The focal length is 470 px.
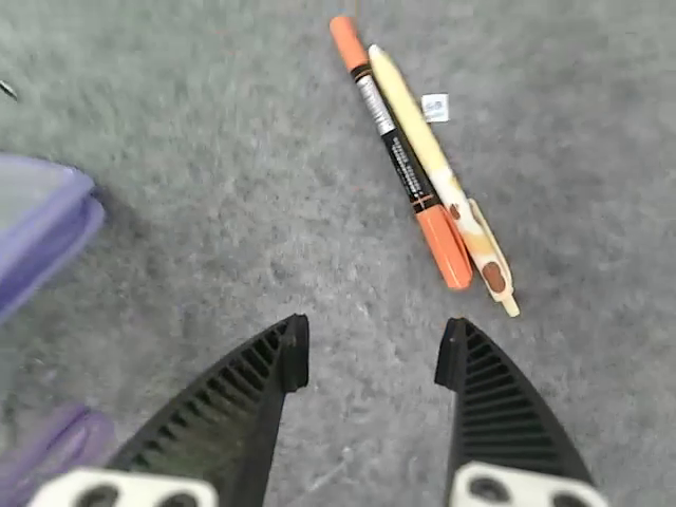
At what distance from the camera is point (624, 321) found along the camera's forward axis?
0.784ft

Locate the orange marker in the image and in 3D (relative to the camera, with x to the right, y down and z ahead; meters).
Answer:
(401, 158), at (0.025, -0.045, 0.226)

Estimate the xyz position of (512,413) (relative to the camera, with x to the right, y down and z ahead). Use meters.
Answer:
(0.032, 0.031, 0.093)

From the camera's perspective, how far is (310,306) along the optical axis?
227mm

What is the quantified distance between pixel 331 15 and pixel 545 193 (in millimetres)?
138

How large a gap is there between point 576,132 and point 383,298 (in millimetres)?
128

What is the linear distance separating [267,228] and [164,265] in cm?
5.1

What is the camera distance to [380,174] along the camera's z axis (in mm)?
232

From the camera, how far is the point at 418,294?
9.10 inches

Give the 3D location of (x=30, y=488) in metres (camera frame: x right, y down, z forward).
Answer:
(-0.145, 0.107, 0.216)

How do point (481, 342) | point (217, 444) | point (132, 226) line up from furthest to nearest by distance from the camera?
point (132, 226), point (481, 342), point (217, 444)

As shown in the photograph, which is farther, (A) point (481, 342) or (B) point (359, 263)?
(B) point (359, 263)

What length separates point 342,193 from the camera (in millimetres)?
231

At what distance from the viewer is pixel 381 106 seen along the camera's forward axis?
0.22 metres

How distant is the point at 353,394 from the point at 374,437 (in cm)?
2.3

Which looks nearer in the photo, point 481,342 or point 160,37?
point 481,342

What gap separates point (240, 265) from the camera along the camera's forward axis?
0.23m

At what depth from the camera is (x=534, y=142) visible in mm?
239

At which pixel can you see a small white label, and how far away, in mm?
(433,106), 235 mm
